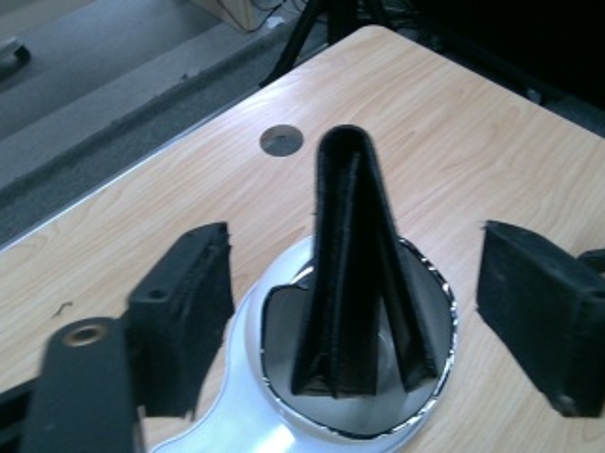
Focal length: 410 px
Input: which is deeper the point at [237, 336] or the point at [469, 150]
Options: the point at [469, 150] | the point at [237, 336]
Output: the point at [469, 150]
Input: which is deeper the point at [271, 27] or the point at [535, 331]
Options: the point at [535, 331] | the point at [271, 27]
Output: the point at [271, 27]
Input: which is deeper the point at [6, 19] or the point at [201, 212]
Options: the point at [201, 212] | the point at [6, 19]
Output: the point at [6, 19]
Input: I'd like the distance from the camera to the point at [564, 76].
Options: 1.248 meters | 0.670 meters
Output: 1.248 meters
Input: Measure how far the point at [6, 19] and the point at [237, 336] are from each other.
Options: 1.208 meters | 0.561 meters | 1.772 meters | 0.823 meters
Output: 1.208 meters
